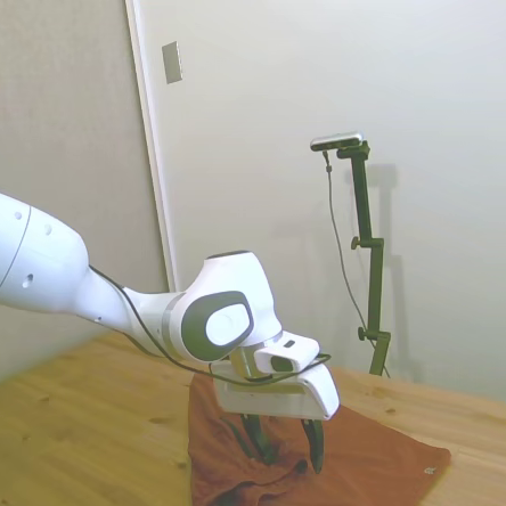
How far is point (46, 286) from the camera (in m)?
0.461
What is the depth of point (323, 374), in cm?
61.5
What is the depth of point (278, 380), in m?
0.645
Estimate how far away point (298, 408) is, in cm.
64.0
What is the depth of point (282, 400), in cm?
65.5
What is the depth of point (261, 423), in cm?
71.9
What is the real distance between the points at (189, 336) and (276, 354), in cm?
13.4
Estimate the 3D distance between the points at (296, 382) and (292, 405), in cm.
3.8
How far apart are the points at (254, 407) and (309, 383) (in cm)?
12.1
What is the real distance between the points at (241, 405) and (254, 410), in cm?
2.5
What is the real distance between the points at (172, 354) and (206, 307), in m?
0.098
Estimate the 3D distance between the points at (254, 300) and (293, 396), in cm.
14.7
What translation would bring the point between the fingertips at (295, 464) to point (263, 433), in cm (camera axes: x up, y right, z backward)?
4.1, -4.6, -1.9
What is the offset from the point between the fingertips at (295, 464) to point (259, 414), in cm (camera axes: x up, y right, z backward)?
7.2, -5.4, -1.8
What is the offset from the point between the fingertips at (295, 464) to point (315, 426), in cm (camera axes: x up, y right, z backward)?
7.7, 1.5, 5.7
